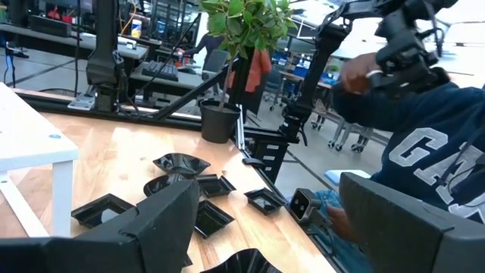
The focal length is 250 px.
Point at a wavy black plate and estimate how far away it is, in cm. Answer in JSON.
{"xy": [184, 164], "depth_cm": 47.8}
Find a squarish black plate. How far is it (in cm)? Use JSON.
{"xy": [103, 208], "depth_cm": 32.8}
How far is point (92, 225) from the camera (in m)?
0.297
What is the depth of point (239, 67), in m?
0.682
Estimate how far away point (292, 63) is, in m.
3.866
